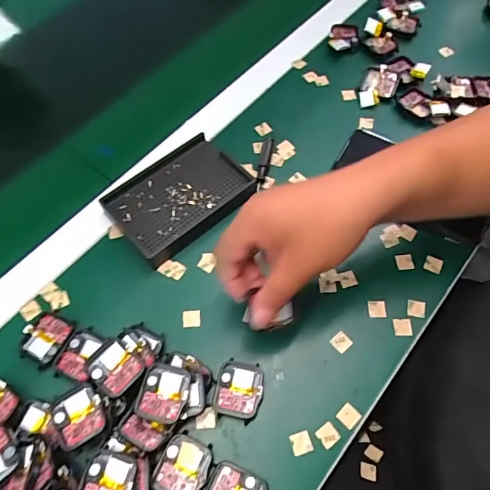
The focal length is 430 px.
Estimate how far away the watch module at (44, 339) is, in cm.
38.0
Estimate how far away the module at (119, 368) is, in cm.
35.2
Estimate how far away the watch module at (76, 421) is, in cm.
33.0
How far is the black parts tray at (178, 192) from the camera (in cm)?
44.6
